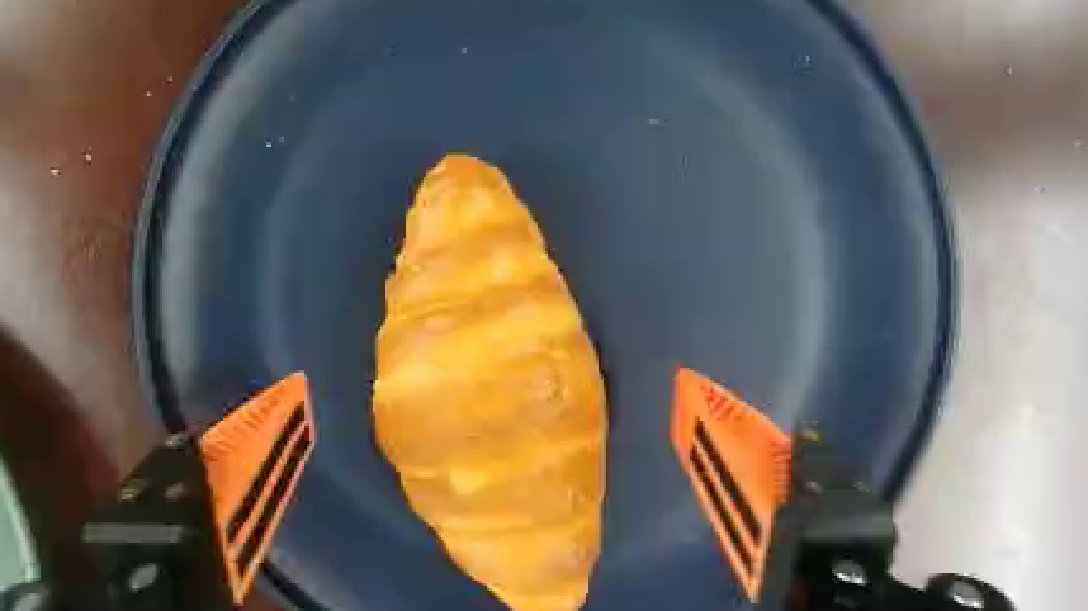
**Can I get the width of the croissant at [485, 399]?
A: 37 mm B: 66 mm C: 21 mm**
B

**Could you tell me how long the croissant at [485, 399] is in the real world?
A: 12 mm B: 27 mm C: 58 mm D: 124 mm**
D

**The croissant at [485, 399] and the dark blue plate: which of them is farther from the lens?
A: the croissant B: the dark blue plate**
B

